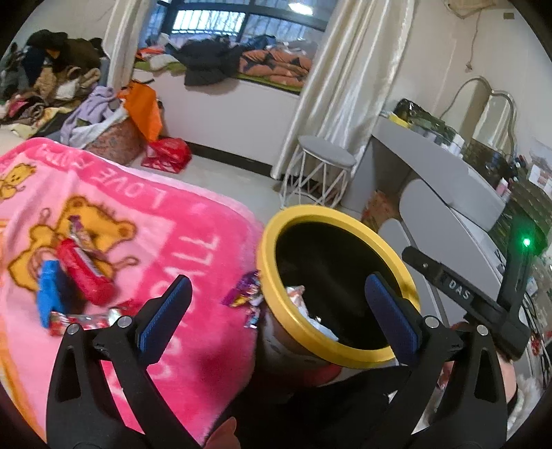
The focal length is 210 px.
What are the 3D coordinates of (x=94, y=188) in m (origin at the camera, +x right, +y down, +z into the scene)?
(-0.304, -0.053, 0.256)

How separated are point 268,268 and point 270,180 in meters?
1.40

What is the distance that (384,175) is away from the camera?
137.7cm

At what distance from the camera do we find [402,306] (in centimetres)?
7.4

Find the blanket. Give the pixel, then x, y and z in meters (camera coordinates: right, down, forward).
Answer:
(145, 214), at (-0.197, -0.008, 0.277)

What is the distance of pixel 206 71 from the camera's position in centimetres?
112.0

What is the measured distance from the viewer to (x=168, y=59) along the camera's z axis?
43.79 inches

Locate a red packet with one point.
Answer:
(83, 269)

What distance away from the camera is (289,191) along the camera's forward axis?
1.43 m

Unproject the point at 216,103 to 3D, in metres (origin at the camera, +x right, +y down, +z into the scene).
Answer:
(-0.421, -0.820, 1.305)

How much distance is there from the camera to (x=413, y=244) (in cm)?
63.5

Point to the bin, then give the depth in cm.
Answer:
[307, 212], 34.8 cm

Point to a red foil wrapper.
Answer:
(86, 319)

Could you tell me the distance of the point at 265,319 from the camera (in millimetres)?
259

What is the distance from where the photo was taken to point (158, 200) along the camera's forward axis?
11.92 inches

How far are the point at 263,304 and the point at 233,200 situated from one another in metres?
0.21

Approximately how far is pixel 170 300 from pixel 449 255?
0.65m

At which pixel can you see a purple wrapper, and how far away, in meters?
(247, 295), 0.219 meters

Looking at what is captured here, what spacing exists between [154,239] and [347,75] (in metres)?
1.32

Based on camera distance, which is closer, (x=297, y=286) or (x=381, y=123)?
(x=297, y=286)

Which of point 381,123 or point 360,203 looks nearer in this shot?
point 381,123
